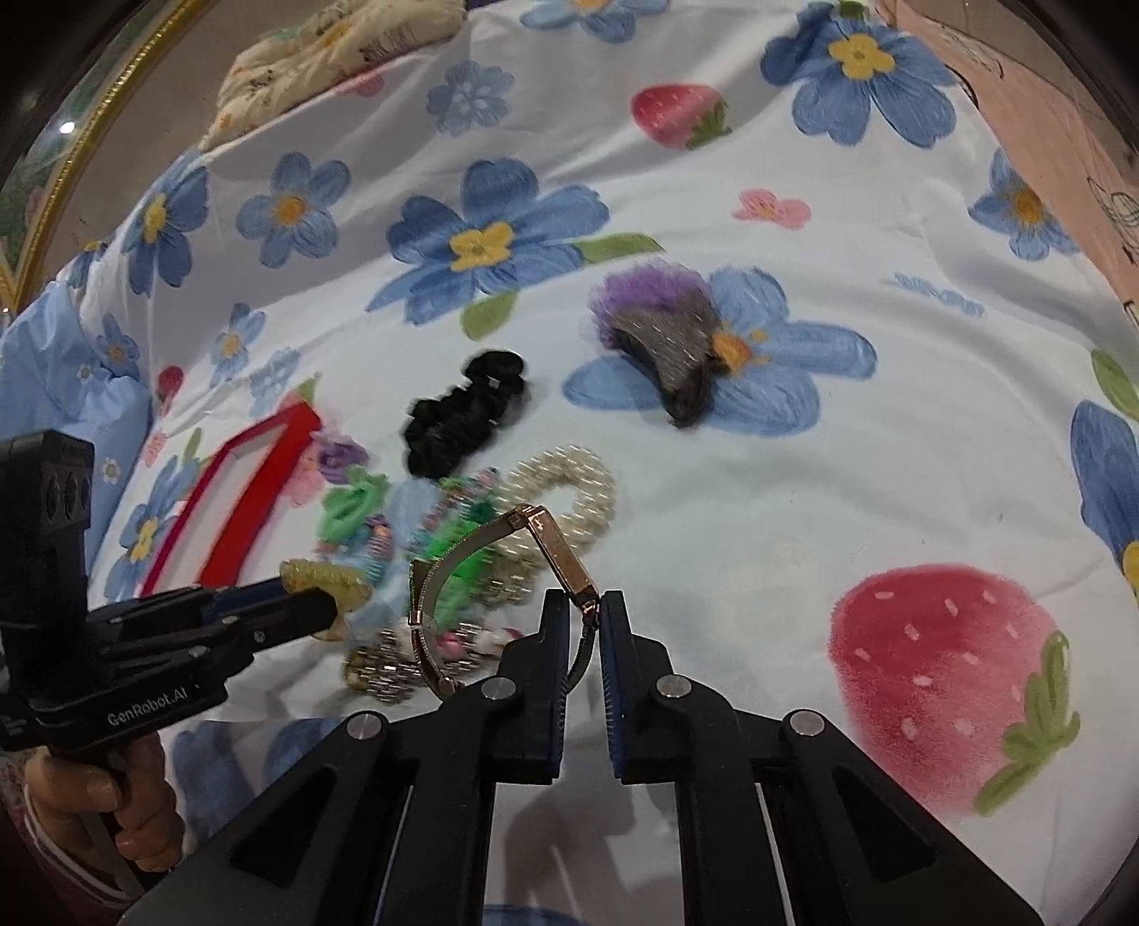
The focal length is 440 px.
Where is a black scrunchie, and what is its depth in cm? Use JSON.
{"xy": [448, 426], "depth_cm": 24.3}
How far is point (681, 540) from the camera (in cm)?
17.4
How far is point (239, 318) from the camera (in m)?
0.49
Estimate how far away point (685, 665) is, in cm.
13.9
